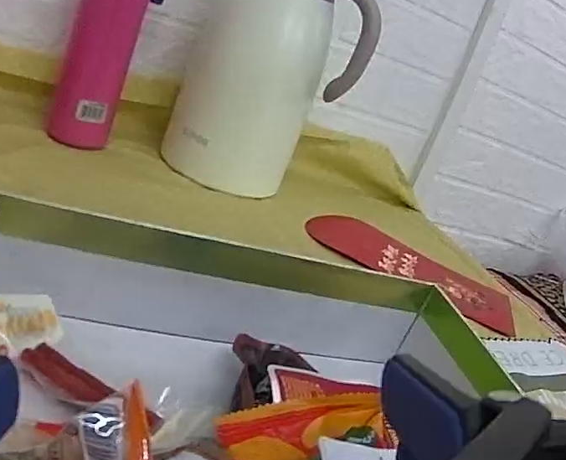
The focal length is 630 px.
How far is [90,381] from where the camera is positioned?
28.3 centimetres

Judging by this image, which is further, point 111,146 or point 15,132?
point 111,146

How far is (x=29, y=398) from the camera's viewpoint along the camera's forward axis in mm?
270

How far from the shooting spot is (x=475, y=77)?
80.9cm

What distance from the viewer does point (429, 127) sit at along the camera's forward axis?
2.735 feet

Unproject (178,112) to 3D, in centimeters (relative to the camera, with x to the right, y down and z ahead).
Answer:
(-10.3, -11.7, 60.8)

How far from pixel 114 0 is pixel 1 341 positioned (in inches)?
14.19

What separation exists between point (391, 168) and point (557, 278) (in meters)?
0.456

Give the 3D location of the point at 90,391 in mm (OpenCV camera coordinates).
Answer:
(-90, 77, 279)

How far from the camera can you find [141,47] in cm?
62.7

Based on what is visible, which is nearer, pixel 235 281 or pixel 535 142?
pixel 235 281

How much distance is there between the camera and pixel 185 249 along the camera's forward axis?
1.096 ft

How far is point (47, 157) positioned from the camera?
1.735 ft

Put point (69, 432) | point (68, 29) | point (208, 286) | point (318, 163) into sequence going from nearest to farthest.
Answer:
1. point (69, 432)
2. point (208, 286)
3. point (68, 29)
4. point (318, 163)

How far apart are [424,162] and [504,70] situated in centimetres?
17.9

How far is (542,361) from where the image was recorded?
52.9cm

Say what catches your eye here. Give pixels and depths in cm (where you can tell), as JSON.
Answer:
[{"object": "pink bottle", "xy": [107, 43], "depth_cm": 53.7}, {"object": "green-rimmed white box", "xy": [203, 254], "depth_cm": 33.8}, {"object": "red envelope", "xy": [403, 258]}, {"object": "cream thermos jug", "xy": [265, 65], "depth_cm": 57.0}, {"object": "orange packet", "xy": [277, 458], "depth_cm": 23.0}]

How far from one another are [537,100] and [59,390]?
0.830 meters
